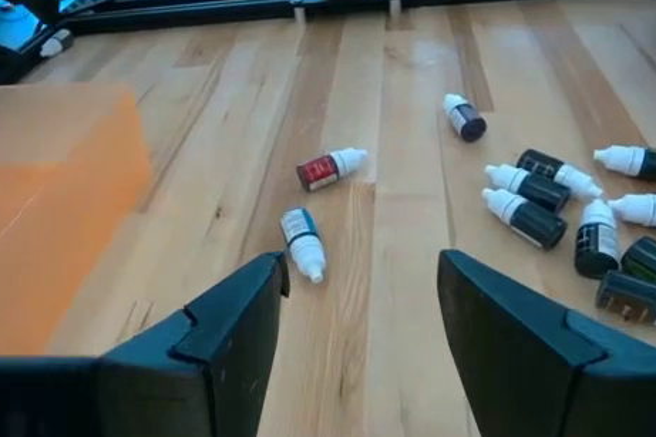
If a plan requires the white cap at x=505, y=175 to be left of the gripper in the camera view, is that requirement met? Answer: No.
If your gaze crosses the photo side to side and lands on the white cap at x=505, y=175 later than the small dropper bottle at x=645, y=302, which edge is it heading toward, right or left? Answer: Left.
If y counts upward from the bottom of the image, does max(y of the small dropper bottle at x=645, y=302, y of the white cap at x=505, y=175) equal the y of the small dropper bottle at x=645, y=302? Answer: No.
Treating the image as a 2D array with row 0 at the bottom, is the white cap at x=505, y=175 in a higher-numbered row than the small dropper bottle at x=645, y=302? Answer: Yes.
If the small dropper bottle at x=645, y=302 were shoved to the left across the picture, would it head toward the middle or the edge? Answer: The middle.
